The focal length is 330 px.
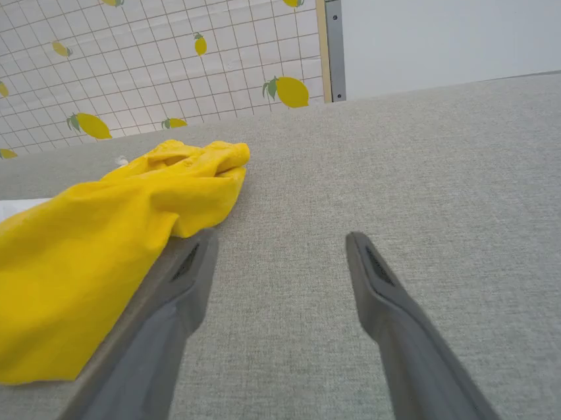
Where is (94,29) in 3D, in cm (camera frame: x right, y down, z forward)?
(-45.0, -43.9, 75.8)

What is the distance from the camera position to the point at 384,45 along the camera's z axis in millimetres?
925

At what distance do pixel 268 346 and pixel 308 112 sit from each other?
10.86 inches

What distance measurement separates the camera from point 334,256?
182 mm

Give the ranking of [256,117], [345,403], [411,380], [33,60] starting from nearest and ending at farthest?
[411,380]
[345,403]
[256,117]
[33,60]

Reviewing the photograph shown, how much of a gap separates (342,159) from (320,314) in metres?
0.140

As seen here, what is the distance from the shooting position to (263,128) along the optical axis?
34.0 cm

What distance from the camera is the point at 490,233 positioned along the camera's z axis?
18.1 cm

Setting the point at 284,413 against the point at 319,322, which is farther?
the point at 319,322

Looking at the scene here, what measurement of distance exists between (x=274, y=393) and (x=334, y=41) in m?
0.957

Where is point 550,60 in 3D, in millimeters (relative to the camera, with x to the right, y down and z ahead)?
(784, -436, 938)

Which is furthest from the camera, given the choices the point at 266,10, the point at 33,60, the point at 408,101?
the point at 33,60

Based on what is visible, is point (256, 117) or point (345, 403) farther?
point (256, 117)

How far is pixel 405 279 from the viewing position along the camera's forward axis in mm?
165

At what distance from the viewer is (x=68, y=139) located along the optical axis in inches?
37.32

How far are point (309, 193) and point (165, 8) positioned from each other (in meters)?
0.731

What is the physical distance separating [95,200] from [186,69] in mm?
766

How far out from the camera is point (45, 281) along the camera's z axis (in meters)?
0.150

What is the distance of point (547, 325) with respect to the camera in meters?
0.139

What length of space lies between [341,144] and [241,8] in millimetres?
616

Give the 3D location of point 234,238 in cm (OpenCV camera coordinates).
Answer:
(-2.9, 1.8, 20.7)

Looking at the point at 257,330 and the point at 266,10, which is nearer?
the point at 257,330

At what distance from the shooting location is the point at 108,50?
789mm
